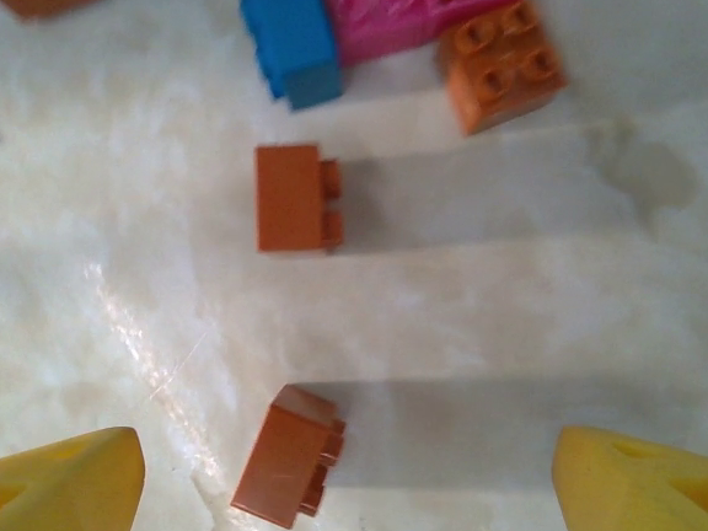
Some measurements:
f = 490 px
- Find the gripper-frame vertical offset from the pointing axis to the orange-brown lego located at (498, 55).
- Up by 7 centimetres.
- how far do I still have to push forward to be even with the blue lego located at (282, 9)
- About 9 centimetres.
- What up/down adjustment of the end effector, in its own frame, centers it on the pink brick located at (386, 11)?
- Up by 8 centimetres.
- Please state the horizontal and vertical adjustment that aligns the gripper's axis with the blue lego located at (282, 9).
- Left by 2 centimetres, up by 8 centimetres.
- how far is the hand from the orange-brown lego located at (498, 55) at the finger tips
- About 13 centimetres.
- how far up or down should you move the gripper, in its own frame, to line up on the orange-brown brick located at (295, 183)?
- Up by 3 centimetres.
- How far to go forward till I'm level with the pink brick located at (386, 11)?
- About 11 centimetres.
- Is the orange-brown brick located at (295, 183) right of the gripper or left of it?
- Left.
